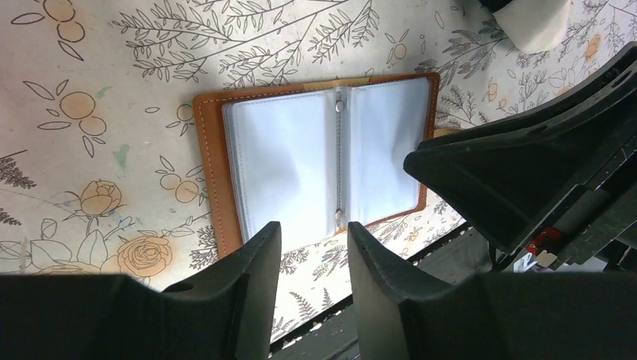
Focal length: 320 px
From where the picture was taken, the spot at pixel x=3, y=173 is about 13 centimetres away.
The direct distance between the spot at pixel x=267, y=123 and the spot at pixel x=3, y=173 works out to 11 centimetres.
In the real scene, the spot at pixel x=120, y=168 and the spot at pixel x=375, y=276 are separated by 13 centimetres, point to point.
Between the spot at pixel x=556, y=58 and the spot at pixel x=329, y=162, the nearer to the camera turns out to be the spot at pixel x=329, y=162.
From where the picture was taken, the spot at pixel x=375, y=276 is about 8 centimetres away.
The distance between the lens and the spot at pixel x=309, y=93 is 17 centimetres.
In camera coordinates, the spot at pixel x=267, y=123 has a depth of 17 centimetres.
